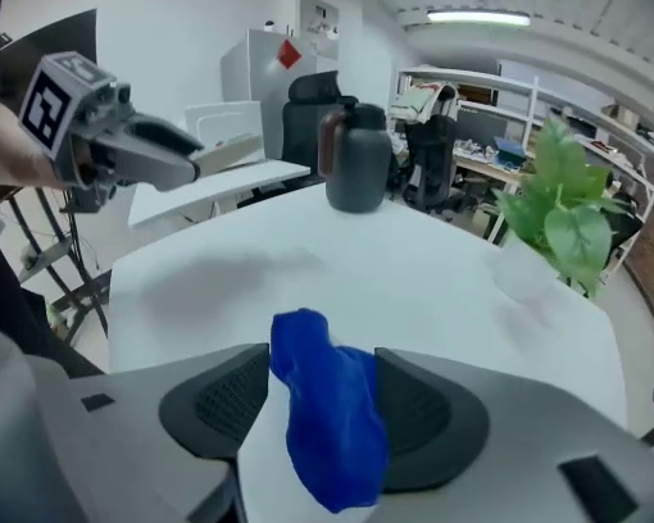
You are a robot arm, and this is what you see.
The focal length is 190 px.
**The surface at x=186, y=337 or the surface at x=436, y=242, farther from camera?**
the surface at x=436, y=242

**Along the viewing direction, how far away is the surface at x=489, y=251?**
30.6 cm

**Depth of the surface at x=234, y=385 from the viewer?**
6.8 cm

**Along the viewing direction, how far away is the surface at x=248, y=276?**
24.9 cm

**How far apart are the surface at x=489, y=251 and the surface at x=390, y=390 in real space, point to point?**
36.9 cm

